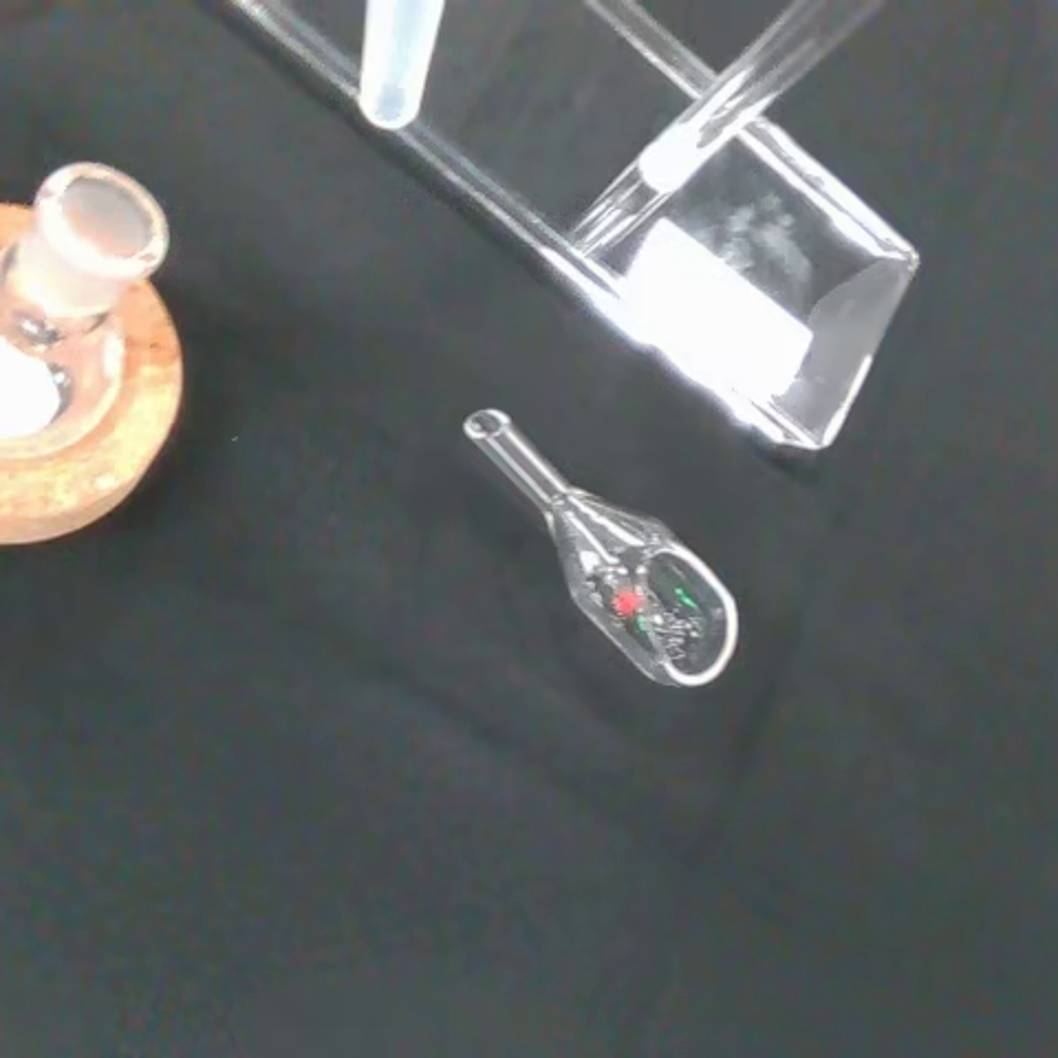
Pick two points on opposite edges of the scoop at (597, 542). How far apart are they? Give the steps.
Actual size: about 10.9 cm
Endpoints: (470, 415), (724, 669)
Apparent size = sqrt((724 - 470)^2 + (669 - 415)^2) = 359 px
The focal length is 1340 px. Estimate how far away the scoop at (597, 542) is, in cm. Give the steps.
Distance from the camera = focal length * actual size / apparent size = 1340 * 10.9 / 359 = 40.7 cm
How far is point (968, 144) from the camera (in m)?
0.533
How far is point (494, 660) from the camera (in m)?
0.395
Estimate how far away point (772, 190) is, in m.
0.481
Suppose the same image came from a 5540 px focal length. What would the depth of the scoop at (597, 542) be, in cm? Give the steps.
Distance from the camera = focal length * actual size / apparent size = 5540 * 10.9 / 359 = 168.2 cm
